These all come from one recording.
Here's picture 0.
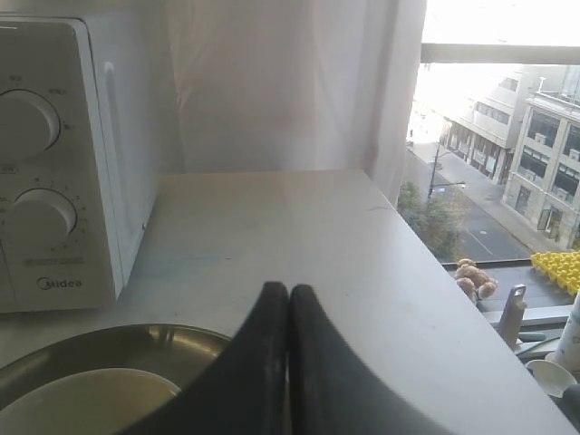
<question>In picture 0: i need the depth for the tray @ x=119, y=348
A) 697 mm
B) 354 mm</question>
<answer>B)</answer>
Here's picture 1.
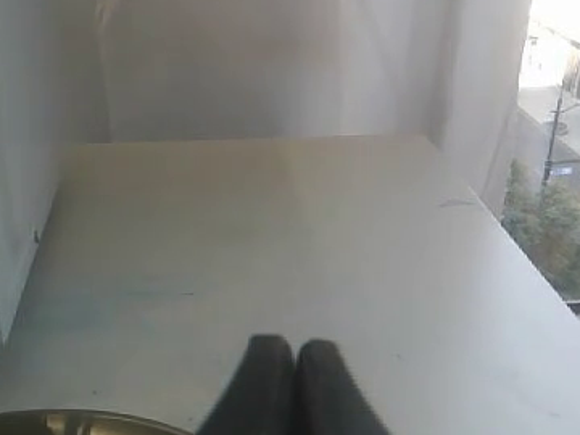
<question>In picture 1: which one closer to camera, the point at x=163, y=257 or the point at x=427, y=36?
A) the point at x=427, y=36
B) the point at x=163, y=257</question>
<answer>B)</answer>
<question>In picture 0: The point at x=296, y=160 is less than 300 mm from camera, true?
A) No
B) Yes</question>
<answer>A)</answer>
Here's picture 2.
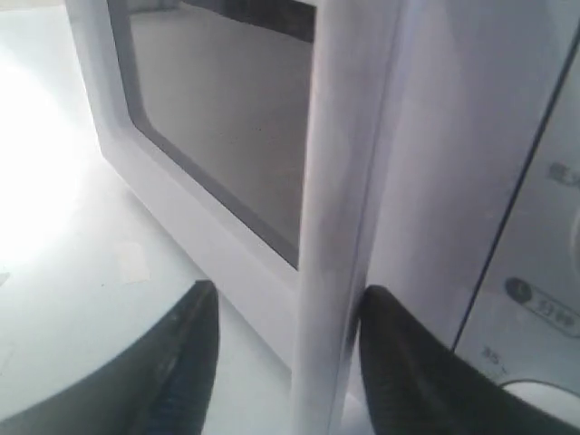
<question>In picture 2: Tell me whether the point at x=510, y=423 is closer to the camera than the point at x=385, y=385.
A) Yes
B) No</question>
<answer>A)</answer>
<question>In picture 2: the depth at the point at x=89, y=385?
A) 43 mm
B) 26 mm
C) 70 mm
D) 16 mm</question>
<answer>C)</answer>
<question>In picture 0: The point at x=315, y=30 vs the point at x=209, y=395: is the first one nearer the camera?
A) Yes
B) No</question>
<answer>B)</answer>
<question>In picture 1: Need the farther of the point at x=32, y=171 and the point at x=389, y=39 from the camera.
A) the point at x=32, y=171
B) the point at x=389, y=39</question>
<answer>B)</answer>
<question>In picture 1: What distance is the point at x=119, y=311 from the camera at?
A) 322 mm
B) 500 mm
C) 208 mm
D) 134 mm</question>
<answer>B)</answer>
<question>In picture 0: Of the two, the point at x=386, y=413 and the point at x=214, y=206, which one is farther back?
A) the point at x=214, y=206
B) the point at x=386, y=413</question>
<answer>A)</answer>
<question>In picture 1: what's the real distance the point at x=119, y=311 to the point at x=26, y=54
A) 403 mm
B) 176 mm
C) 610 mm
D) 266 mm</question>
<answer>B)</answer>
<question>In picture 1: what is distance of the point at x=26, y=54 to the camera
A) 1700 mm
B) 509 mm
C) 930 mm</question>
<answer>B)</answer>
